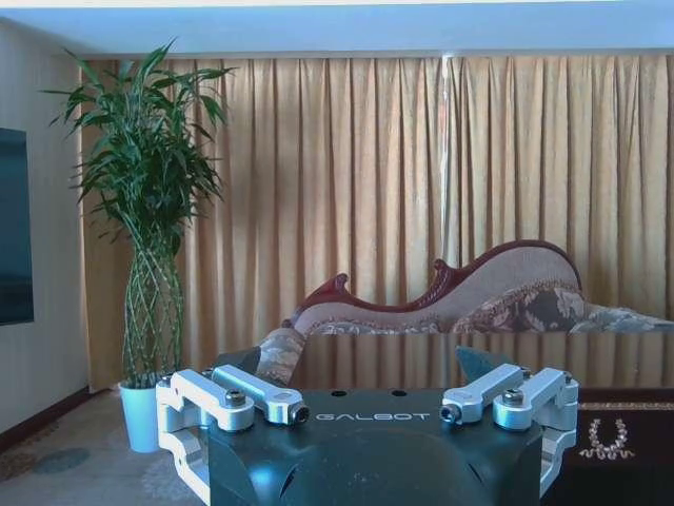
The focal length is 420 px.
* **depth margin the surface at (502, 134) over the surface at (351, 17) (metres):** 0.73
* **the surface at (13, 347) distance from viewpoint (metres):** 2.28
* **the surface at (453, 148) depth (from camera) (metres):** 2.87
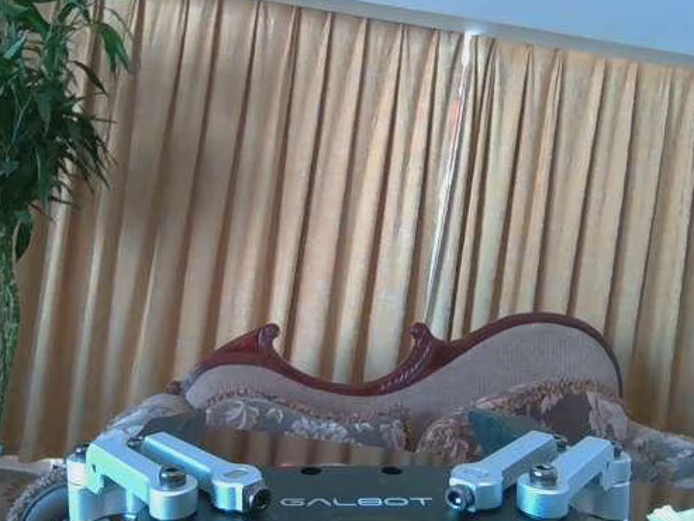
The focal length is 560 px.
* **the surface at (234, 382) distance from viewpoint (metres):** 1.92
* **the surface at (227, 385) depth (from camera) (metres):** 1.91
